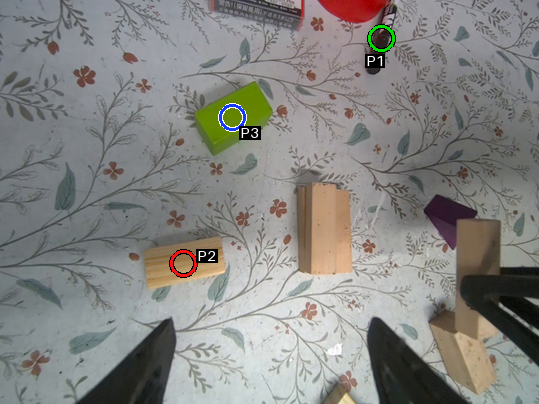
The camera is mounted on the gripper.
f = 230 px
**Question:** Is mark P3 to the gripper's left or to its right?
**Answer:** Left.

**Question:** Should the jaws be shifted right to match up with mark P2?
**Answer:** Nope.

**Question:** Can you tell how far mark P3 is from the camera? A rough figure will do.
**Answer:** 0.19m.

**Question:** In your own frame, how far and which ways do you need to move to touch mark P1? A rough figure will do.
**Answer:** Right: 0.13m, up: 0.13m, forward: 0.25m.

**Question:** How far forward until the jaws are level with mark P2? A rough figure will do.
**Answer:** 0.08m.

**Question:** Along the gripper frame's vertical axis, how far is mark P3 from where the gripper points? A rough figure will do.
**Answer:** Up: 0.06m.

